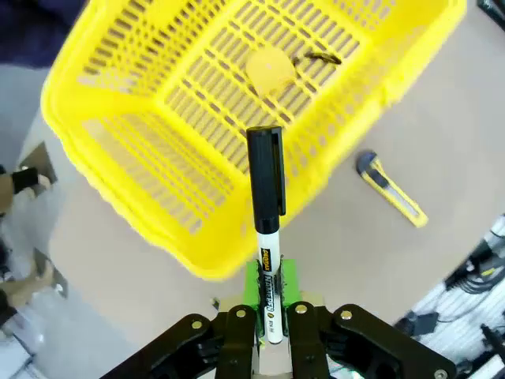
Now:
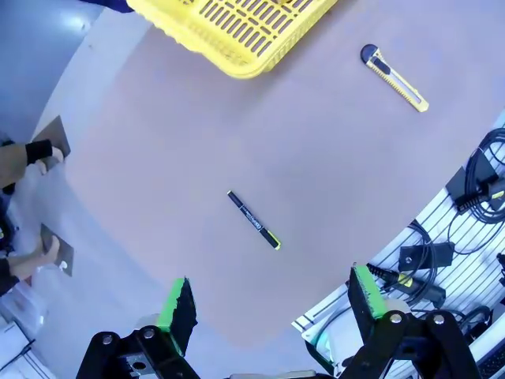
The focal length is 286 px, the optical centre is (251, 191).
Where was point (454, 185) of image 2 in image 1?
hidden
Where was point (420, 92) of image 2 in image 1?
[420, 206]
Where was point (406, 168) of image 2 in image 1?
[393, 280]
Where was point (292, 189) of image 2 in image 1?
hidden
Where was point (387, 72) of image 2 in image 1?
[385, 185]
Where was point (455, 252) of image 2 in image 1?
[438, 321]
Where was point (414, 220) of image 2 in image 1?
hidden
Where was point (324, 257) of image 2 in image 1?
hidden
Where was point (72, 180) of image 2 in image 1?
[58, 265]
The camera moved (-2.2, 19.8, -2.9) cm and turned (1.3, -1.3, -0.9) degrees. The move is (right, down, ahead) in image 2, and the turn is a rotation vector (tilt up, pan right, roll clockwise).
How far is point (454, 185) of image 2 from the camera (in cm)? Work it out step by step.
Same point in image 1: hidden, so can't triangulate
Depth by eye ≈ 53.8 cm
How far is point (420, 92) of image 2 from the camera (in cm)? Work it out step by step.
Same point in image 1: (420, 206)
Lens distortion: too large to triangulate
Depth by eye ≈ 40.1 cm
